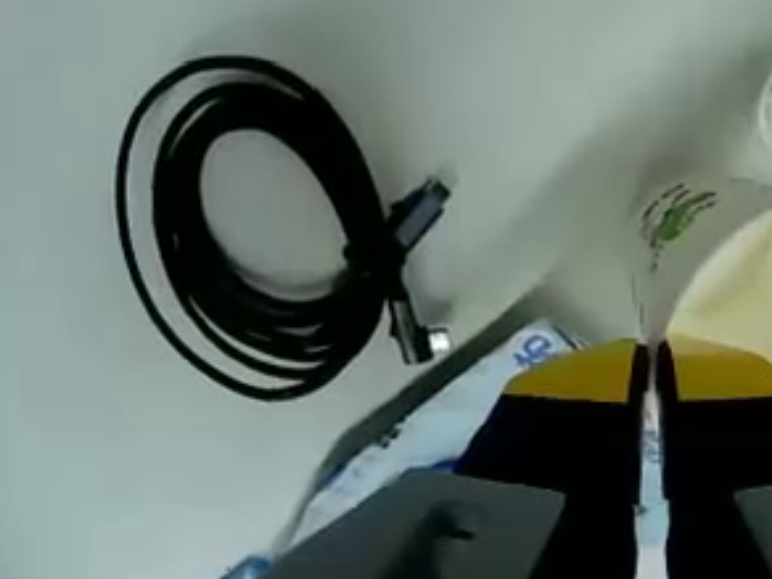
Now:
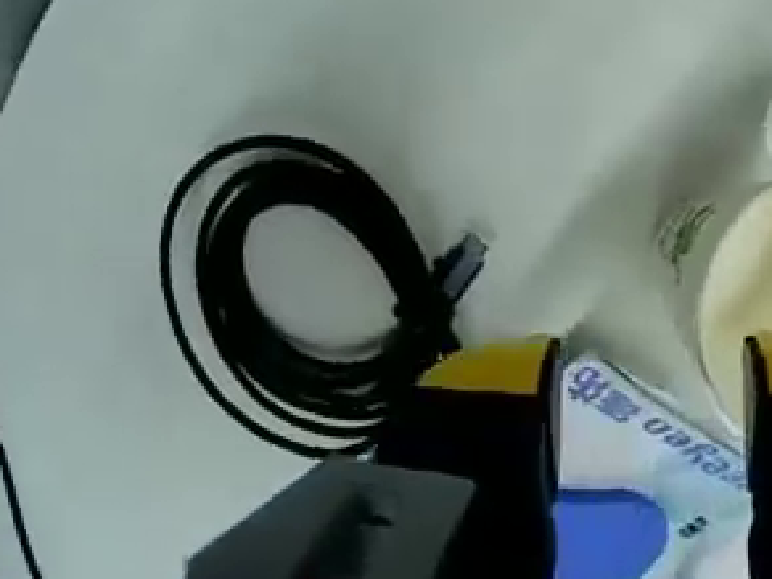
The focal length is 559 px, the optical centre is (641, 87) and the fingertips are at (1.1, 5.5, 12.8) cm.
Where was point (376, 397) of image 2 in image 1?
[320, 340]
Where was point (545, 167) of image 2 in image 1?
[522, 121]
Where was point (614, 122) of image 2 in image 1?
[600, 83]
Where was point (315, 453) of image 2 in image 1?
[254, 392]
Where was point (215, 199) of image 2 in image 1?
[177, 118]
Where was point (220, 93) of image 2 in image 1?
[198, 10]
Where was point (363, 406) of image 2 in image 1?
[304, 348]
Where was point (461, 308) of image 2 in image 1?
[413, 257]
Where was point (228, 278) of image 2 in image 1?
[184, 202]
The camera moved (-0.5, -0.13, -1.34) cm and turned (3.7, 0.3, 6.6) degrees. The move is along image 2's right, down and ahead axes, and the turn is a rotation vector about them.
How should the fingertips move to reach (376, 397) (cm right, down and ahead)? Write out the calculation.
Match in image 1: (320, 340)
Lens distortion: too large to triangulate
Depth ≈ 16.1 cm
Right of the camera ≈ -9.5 cm
Down from the camera ≈ 11.2 cm
Offset = (right, down, depth) − fingertips = (-9.5, 11.2, 16.1) − (1.1, 5.5, 12.8) = (-10.6, 5.7, 3.3) cm
Between the fingers? no
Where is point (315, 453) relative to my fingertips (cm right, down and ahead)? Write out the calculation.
Match in image 1: (254, 392)
Lens distortion: too large to triangulate
Depth ≈ 13.4 cm
Right of the camera ≈ -11.1 cm
Down from the camera ≈ 12.5 cm
Offset = (right, down, depth) − fingertips = (-11.1, 12.5, 13.4) − (1.1, 5.5, 12.8) = (-12.2, 7.0, 0.6) cm
Between the fingers? no
